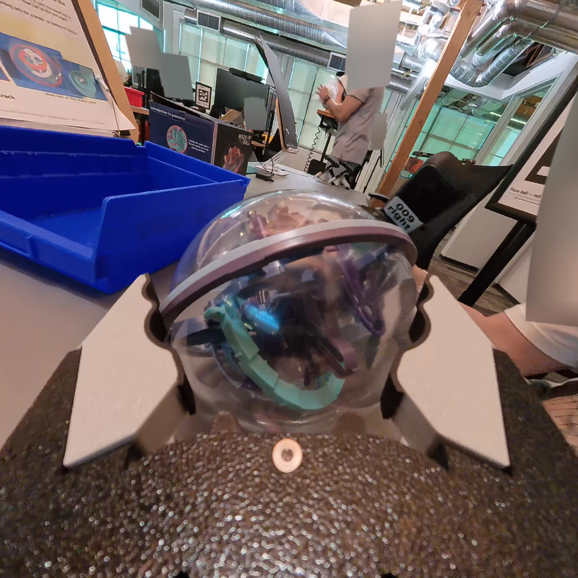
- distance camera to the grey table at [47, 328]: 20 cm
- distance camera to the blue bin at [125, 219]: 21 cm
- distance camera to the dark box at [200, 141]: 52 cm
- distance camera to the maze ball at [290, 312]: 11 cm
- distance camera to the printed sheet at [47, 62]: 32 cm
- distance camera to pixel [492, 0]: 251 cm
